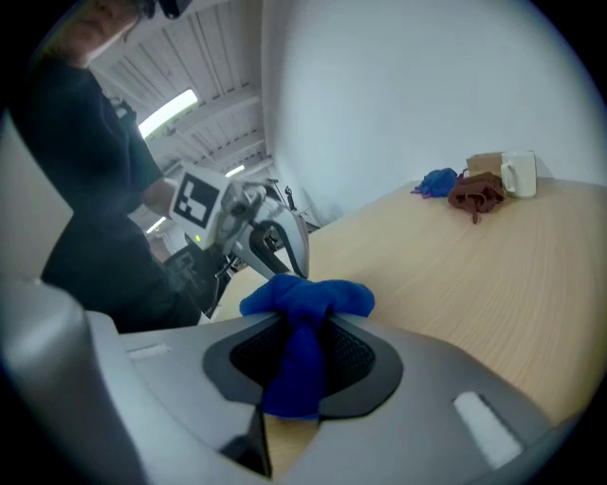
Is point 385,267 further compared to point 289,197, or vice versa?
point 289,197

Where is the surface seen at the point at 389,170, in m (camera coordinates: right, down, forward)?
(0.513, -0.432, 0.750)

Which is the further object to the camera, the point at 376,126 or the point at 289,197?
the point at 289,197

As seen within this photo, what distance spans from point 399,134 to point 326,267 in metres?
0.766

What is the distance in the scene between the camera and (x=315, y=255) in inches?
15.83

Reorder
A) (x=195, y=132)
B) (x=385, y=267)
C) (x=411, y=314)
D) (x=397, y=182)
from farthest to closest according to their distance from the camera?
(x=195, y=132), (x=397, y=182), (x=385, y=267), (x=411, y=314)

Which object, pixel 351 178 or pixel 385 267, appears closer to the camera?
pixel 385 267

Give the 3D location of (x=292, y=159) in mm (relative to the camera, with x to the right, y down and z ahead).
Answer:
(-204, -1343, 2154)

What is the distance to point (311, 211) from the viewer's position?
2712 mm

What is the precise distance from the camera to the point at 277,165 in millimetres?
3293

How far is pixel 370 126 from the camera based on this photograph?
66.5 centimetres

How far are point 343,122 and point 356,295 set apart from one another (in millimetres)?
1162

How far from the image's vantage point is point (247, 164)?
11.751 ft

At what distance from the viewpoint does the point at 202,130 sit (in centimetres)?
174.2

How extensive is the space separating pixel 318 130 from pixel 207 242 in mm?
1446

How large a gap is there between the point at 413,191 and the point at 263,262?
0.597 metres

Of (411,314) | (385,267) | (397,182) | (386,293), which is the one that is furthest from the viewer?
(397,182)

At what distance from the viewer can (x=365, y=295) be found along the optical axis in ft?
0.399

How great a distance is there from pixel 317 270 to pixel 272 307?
0.725ft

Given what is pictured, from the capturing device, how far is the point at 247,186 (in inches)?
6.53

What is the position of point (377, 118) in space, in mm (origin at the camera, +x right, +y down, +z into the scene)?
(396, -668, 588)

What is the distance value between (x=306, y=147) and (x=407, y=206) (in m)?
1.537

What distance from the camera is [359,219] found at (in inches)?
19.39
